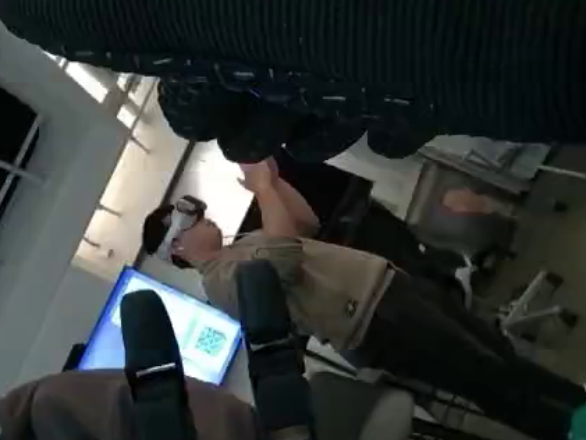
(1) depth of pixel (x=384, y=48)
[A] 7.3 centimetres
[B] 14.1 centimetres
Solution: A
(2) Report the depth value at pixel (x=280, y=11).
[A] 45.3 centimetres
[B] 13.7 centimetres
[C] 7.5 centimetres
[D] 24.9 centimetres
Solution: C
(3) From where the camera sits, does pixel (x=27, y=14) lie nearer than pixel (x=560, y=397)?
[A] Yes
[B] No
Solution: A
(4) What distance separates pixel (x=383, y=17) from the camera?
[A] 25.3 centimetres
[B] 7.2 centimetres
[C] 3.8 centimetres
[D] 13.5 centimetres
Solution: B
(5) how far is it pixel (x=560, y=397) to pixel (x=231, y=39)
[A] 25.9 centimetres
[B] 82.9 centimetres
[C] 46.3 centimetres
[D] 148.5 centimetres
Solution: D
